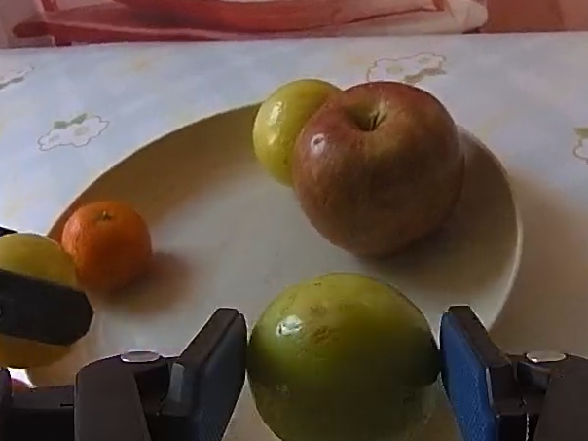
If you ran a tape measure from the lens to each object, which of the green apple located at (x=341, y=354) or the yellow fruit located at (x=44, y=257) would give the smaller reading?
the green apple
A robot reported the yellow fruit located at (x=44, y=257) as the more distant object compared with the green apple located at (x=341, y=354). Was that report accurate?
yes
